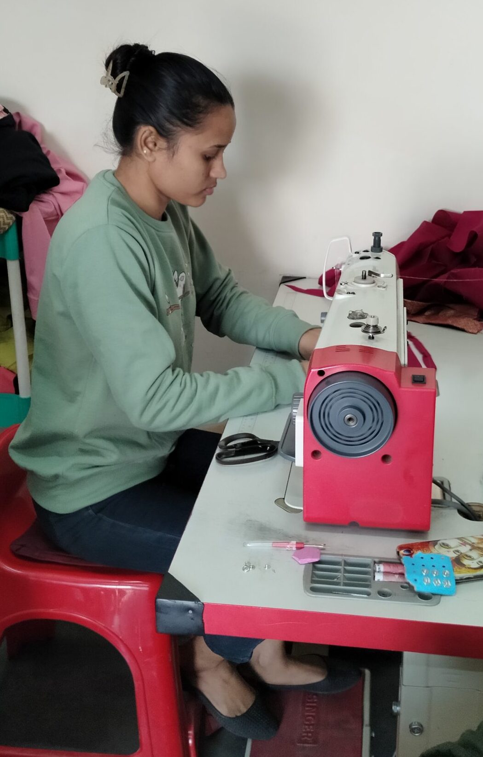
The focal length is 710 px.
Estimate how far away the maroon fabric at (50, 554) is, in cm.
122.6
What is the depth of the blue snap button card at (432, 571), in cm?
79.3
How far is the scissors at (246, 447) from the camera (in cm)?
105.3
